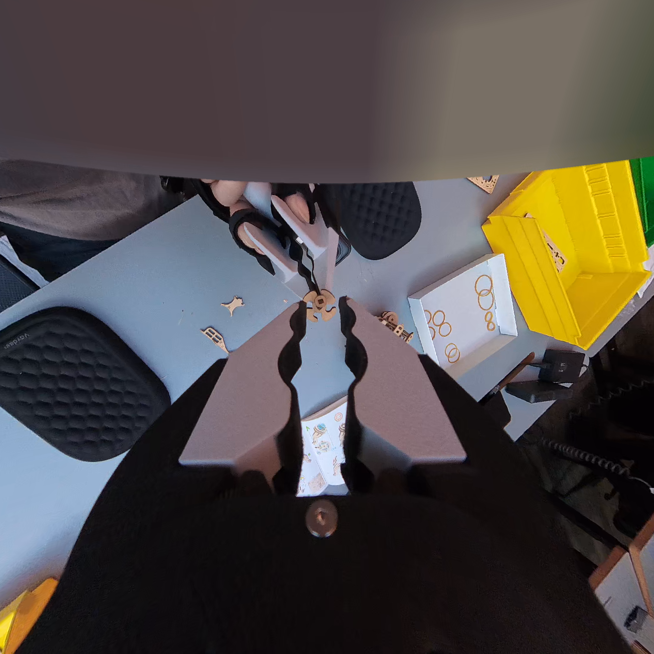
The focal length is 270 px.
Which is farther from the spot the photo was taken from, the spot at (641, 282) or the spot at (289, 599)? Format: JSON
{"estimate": "spot at (641, 282)"}

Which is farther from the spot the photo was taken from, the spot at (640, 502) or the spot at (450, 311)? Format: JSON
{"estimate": "spot at (640, 502)"}

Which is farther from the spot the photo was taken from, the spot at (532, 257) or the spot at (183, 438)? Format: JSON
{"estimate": "spot at (532, 257)"}

